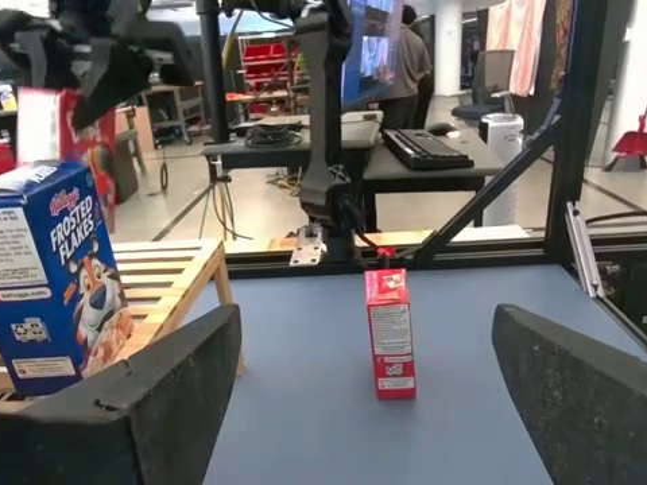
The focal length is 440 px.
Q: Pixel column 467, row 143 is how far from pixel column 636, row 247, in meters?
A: ~0.675 m
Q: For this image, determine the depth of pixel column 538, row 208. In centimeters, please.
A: ~304.1 cm
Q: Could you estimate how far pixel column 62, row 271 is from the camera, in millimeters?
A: ~232 mm
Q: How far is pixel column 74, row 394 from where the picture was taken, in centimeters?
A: ~6.3 cm
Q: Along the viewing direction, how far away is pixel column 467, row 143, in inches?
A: ~50.8 in
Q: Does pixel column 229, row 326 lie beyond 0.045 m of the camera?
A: yes
